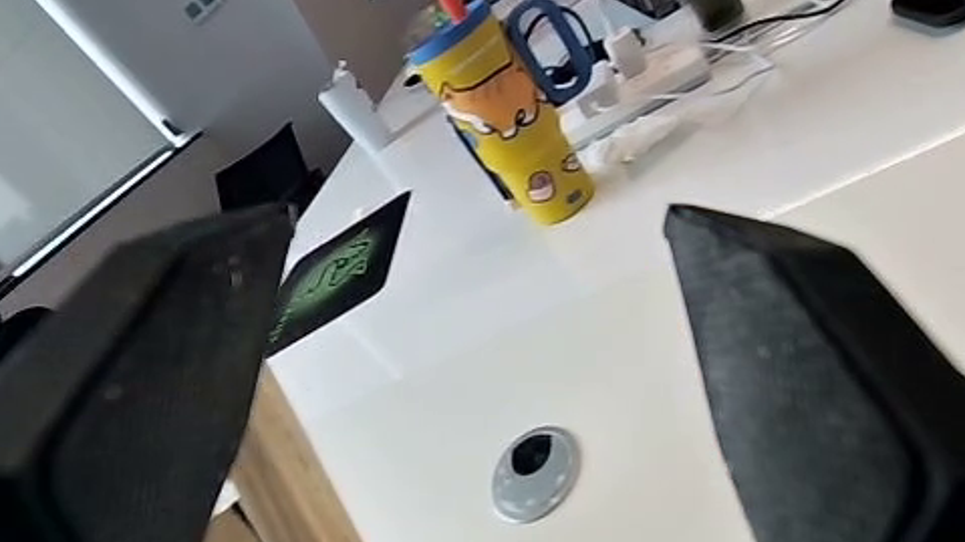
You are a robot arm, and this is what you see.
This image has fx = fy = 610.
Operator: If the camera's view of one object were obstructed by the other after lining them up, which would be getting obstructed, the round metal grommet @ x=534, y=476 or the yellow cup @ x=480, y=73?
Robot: the yellow cup
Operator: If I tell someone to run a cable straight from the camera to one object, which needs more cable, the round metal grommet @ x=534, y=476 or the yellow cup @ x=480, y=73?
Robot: the yellow cup
